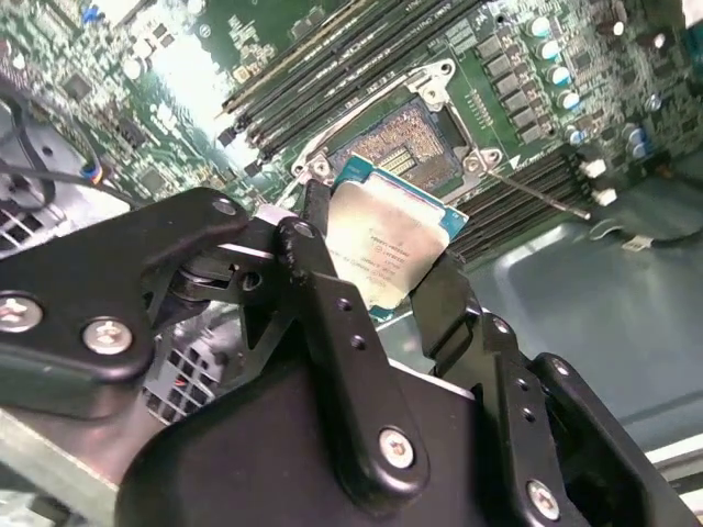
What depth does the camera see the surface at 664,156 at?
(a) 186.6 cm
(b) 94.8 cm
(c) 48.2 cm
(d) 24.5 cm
(d) 24.5 cm
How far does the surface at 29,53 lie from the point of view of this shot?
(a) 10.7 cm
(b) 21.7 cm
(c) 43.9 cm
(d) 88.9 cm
(b) 21.7 cm
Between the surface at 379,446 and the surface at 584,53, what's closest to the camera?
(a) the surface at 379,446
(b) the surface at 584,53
(a) the surface at 379,446
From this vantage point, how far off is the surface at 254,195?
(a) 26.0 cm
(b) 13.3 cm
(a) 26.0 cm
